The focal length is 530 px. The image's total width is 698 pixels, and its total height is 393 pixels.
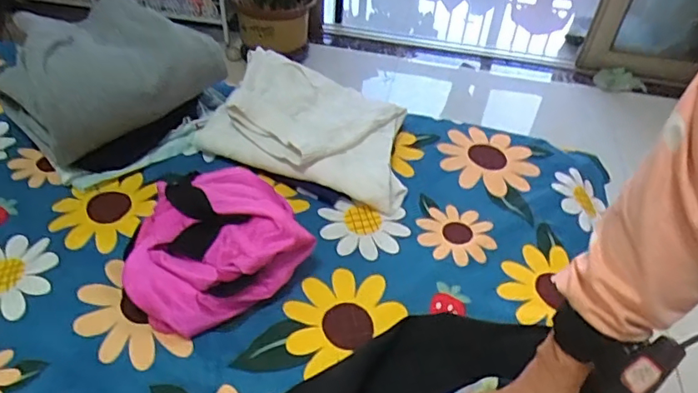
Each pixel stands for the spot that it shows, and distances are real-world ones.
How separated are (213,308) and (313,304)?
4.76 inches

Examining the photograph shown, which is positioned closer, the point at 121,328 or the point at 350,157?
the point at 121,328

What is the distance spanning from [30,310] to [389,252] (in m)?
0.44

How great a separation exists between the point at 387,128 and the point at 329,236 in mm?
206

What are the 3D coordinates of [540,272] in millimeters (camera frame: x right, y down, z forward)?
(253, 100, 704)

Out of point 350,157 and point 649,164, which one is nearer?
point 649,164

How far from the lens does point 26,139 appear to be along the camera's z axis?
0.86 m

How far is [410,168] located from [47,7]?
219.6 cm

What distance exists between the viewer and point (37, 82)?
69.3cm

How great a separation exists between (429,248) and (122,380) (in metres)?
0.40

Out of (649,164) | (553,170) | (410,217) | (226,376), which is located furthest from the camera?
(553,170)

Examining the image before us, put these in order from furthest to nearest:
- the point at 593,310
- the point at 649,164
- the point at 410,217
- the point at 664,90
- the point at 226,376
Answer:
1. the point at 664,90
2. the point at 410,217
3. the point at 226,376
4. the point at 593,310
5. the point at 649,164

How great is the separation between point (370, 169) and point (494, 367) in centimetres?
32.9

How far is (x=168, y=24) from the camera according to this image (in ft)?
2.79

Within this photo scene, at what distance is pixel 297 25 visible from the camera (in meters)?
2.15

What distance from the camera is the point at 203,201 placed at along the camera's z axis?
2.173 ft

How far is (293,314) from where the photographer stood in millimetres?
640

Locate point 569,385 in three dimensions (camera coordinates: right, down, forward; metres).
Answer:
(0.186, 0.160, 0.452)

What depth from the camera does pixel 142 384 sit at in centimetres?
57.0

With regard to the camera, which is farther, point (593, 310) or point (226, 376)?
point (226, 376)

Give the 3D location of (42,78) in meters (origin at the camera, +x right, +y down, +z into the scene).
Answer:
(-0.396, -0.152, 0.690)

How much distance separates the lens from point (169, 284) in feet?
1.94

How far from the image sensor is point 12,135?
86.9 cm
